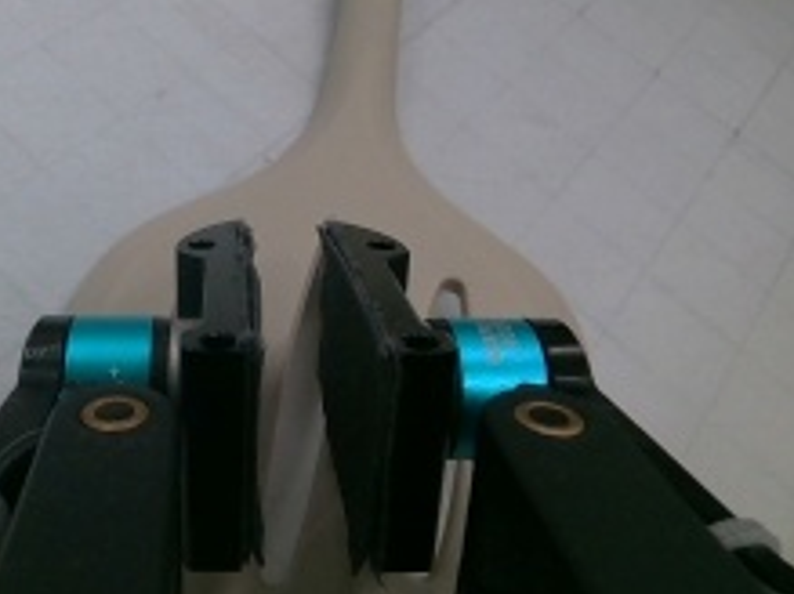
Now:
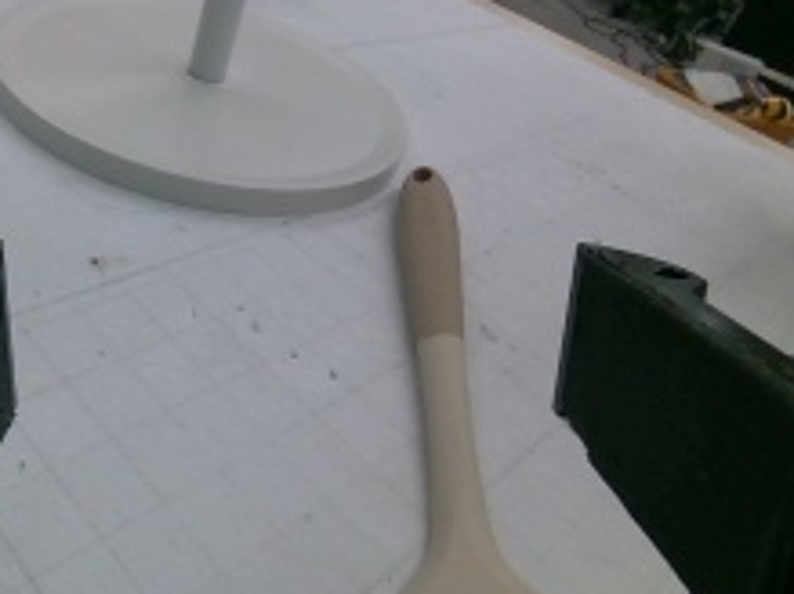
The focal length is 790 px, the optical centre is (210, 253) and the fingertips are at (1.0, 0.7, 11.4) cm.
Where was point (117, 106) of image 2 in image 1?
out of view
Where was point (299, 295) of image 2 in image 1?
out of view
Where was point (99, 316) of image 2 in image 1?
out of view
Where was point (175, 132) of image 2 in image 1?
out of view
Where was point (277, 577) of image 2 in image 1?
[116, 167]
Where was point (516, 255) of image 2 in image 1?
out of view
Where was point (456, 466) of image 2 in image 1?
[360, 22]
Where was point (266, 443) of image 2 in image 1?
[106, 8]
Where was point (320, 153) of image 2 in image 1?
out of view
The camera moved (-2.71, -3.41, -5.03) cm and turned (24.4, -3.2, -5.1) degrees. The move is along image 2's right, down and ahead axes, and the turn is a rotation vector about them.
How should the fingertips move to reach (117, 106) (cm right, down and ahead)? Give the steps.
In image 1: out of view, so can't triangulate
Depth ≈ 34.7 cm
Right of the camera = (x − centre x) × depth ÷ focal length = (117 − 210) × 34.7 ÷ 790 = -4.1 cm
Down from the camera = (y − centre y) × depth ÷ focal length = (106 − 253) × 34.7 ÷ 790 = -6.5 cm
Offset = (right, down, depth) − fingertips = (-4.1, -6.5, 34.7) − (1.0, 0.7, 11.4) = (-5.1, -7.2, 23.3) cm
Between the fingers? no
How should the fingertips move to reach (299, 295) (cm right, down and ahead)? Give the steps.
In image 1: out of view, so can't triangulate
Depth ≈ 28.5 cm
Right of the camera = (x − centre x) × depth ÷ focal length = (299 − 210) × 28.5 ÷ 790 = 3.2 cm
Down from the camera = (y − centre y) × depth ÷ focal length = (295 − 253) × 28.5 ÷ 790 = 1.5 cm
Offset = (right, down, depth) − fingertips = (3.2, 1.5, 28.5) − (1.0, 0.7, 11.4) = (2.2, 0.8, 17.1) cm
Between the fingers? no
